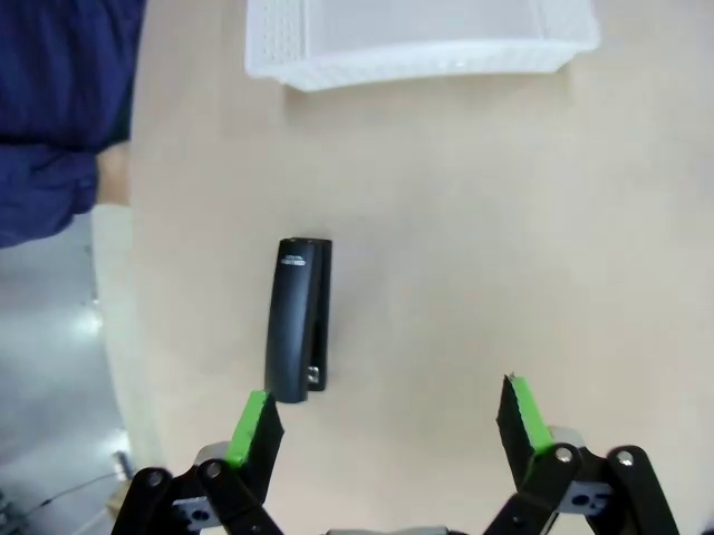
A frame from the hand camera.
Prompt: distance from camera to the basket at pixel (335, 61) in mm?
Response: Depth: 216 millimetres.

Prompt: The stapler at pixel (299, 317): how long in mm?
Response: Roughly 113 millimetres.

